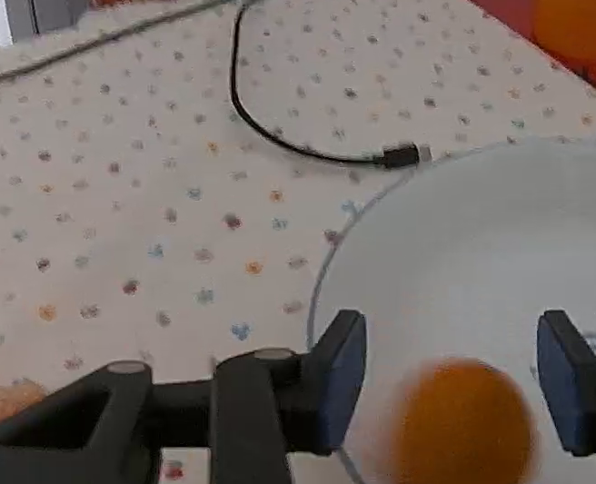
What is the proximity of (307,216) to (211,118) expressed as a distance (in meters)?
0.100

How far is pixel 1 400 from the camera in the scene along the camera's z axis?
0.720 ft

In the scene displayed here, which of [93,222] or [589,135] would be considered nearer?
[93,222]

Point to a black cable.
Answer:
(399, 157)

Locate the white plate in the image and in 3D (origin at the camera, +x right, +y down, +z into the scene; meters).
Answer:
(519, 220), at (0.090, -0.008, 0.267)

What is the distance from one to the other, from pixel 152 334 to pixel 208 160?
0.374 feet

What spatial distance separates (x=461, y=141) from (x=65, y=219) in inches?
8.13

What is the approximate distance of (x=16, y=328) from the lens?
26.5cm

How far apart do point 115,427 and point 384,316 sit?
0.153m

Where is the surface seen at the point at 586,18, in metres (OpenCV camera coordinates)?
(0.189, -0.149, 0.403)

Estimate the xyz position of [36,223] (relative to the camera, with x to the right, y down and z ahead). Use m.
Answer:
(-0.128, -0.006, 0.312)

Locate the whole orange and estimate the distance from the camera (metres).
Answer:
(463, 434), 0.129 metres

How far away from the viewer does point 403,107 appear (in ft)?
1.233

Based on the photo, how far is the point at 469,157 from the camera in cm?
27.0

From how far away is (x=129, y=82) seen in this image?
410mm

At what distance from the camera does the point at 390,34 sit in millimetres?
448

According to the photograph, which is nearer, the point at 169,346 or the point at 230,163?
the point at 169,346

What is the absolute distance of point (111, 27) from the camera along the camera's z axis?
0.475 meters

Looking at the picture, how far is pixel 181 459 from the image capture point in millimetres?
219

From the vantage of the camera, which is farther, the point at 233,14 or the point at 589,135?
the point at 233,14
